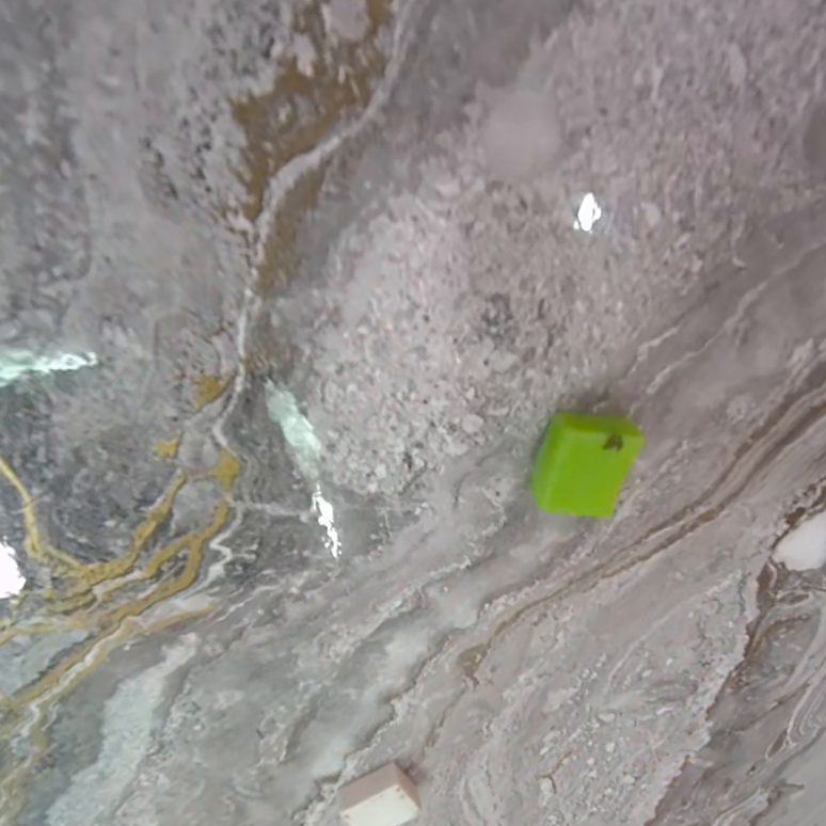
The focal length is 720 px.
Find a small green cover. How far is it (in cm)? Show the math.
Pixel: (593, 444)
Opposite edges: (583, 516), (592, 416)
Span in the image = sqrt((592 - 583)**2 + (516 - 416)**2) = 100 px
True span ~ 1.9 cm
Depth = focal length * true span / span in the image = 720 * 1.9 / 100 = 13.7 cm
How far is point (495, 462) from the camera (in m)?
0.142
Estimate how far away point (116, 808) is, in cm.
17.3
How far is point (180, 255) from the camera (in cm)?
10.4
